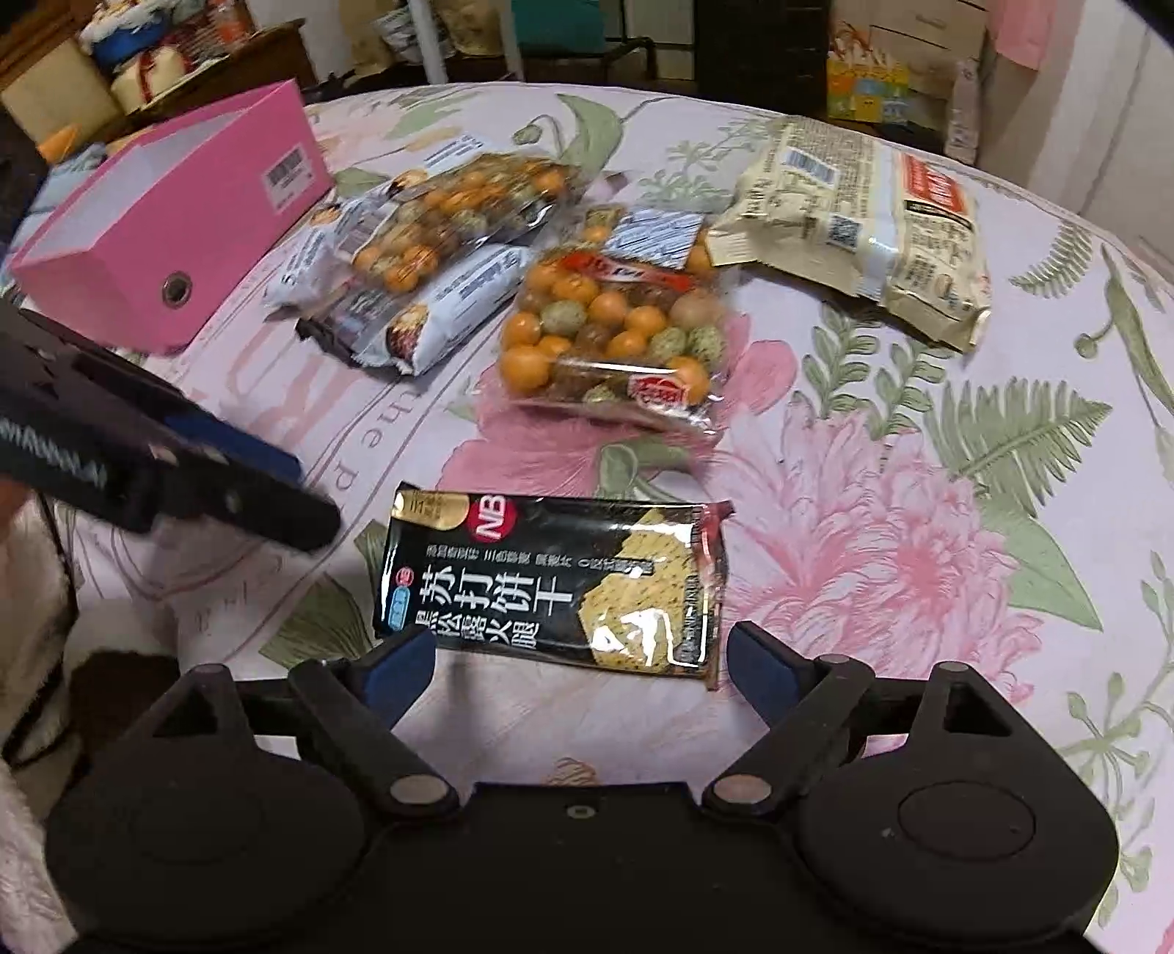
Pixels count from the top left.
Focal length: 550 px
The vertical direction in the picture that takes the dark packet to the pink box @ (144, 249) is up.
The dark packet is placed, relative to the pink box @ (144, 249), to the right in this shot.
